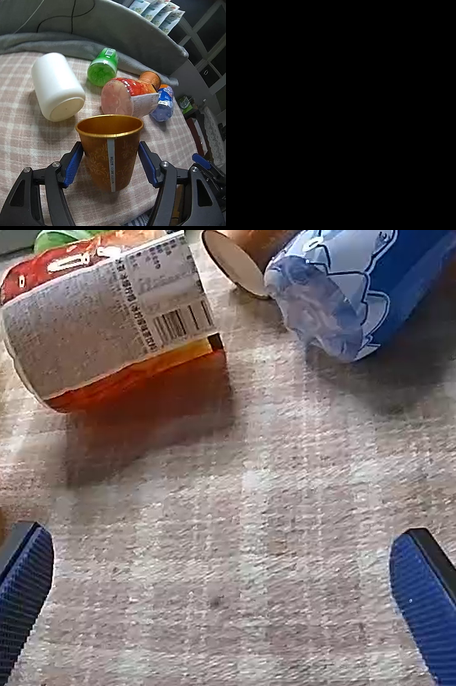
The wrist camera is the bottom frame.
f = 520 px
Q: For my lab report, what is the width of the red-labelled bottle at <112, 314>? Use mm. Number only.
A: 95
